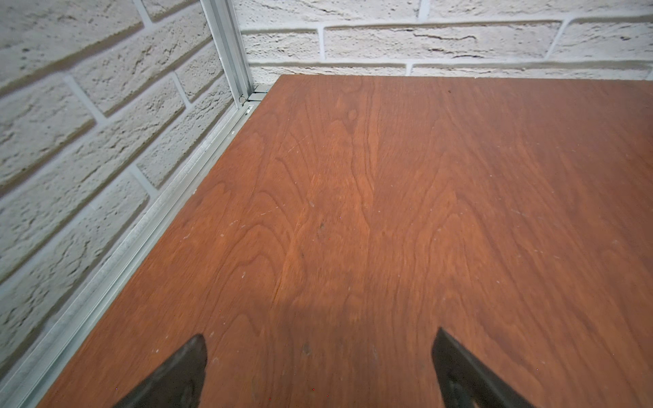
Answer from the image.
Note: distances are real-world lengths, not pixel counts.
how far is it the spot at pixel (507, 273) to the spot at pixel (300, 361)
Approximately 15.9 centimetres.
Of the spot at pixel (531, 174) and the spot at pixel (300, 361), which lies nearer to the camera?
That's the spot at pixel (300, 361).
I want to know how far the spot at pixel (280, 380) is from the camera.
Somewhere near 14.0 centimetres.
